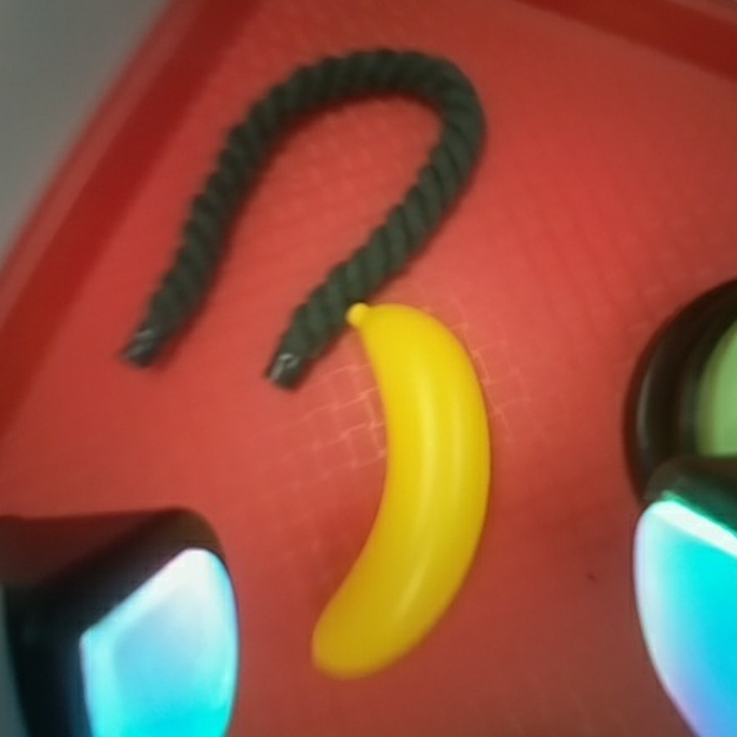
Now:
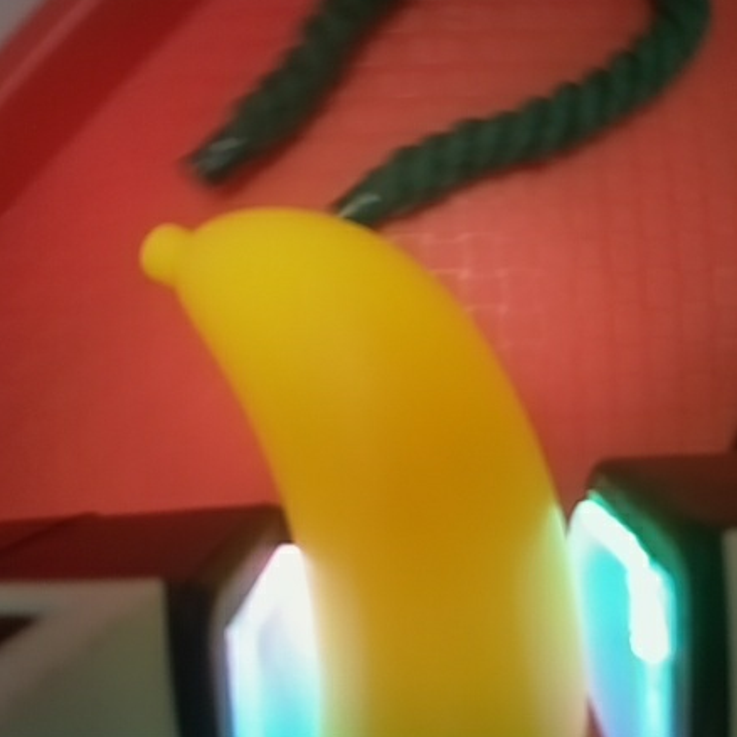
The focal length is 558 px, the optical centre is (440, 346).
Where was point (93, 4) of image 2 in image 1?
[26, 262]
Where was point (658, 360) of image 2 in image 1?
[536, 382]
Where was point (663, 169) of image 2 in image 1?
[488, 235]
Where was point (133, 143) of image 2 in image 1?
[84, 353]
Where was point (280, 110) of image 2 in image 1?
[182, 294]
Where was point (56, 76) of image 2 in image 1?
[13, 322]
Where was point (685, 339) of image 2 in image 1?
[552, 357]
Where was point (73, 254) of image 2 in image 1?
[60, 451]
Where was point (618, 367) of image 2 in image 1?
[505, 398]
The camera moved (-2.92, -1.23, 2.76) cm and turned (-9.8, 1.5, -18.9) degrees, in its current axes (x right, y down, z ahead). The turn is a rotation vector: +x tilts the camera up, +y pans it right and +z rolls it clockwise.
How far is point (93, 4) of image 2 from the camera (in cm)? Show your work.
Same point in image 1: (26, 262)
Lens distortion: too large to triangulate
Depth ≈ 11.4 cm
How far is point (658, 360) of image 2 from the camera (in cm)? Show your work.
Same point in image 1: (536, 382)
Lens distortion: small
With the camera's turn undone = (536, 382) rotated by (9.8, -1.5, 18.9) degrees = (520, 315)
Disparity in x = 520 − 658 = -138 px
Pixels from centre = 520 − 440 = 80 px
Depth = (focal length × move right − pixels from centre × move ahead) ÷ disparity = (558 × (-2.92) − 80 × 2.76) ÷ (-138) = (-1629.36 − 220.8) ÷ (-138) = -1850.16 ÷ (-138) = 13.4 cm
